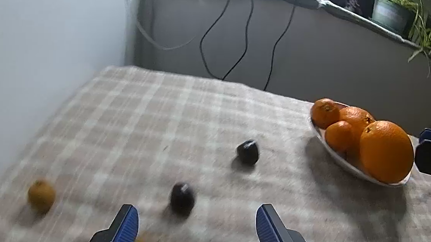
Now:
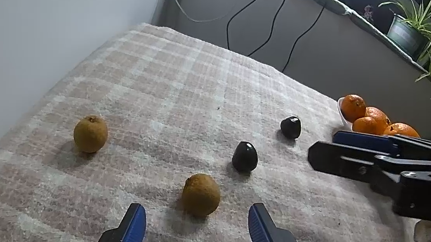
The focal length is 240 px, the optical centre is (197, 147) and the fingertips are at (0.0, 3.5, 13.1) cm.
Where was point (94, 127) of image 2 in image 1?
[40, 190]
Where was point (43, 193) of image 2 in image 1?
out of view
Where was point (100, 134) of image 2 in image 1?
[46, 196]
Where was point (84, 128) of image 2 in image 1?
[33, 192]
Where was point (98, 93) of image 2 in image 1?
[53, 153]
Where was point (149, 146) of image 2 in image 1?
[91, 200]
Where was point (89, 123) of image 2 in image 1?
[36, 187]
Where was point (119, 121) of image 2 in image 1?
[68, 179]
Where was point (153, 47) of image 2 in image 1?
[111, 93]
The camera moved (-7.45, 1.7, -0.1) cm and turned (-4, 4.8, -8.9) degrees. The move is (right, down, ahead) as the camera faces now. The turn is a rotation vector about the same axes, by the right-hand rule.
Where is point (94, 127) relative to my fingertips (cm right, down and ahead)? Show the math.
In image 1: (40, 190)
Lens distortion: too large to triangulate
Depth ≈ 15.3 cm
Right of the camera ≈ -7.1 cm
Down from the camera ≈ -1.3 cm
From the fingertips = (right, down, depth) - fingertips = (-7.1, -1.3, 15.3) - (0.0, 3.5, 13.1) = (-7.1, -4.8, 2.2) cm
Is that point where the fingertips would close? no
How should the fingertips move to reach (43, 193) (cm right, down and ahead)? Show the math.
In image 1: out of view, so can't triangulate
Depth ≈ 12.7 cm
Right of the camera ≈ -9.8 cm
Down from the camera ≈ 2.9 cm
From the fingertips = (right, down, depth) - fingertips = (-9.8, 2.9, 12.7) - (0.0, 3.5, 13.1) = (-9.8, -0.6, -0.4) cm
Is that point where the fingertips would close? no
